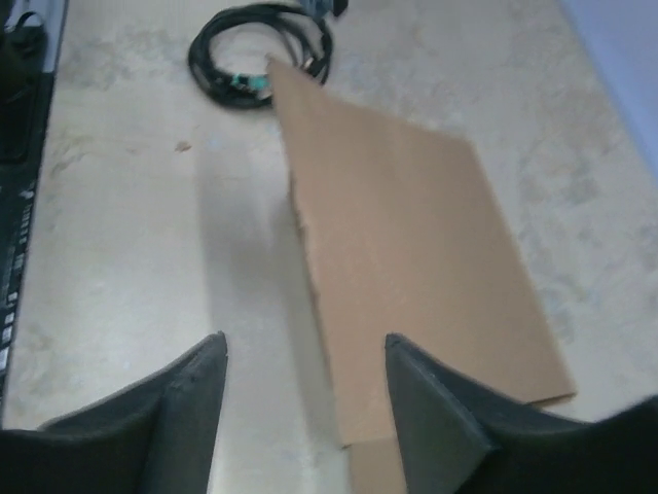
Estimate how far the surface at x=28, y=160 lies from the surface at x=96, y=60 in the physical scene. Answer in millimetres. Format: JSON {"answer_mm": 159}
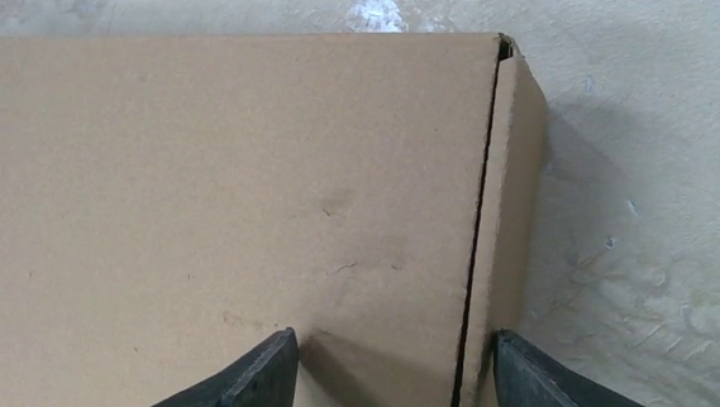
Estimate how far the surface at x=176, y=133 lies from the surface at x=527, y=33 in the physical scene. Answer in millimetres. Format: JSON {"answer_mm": 124}
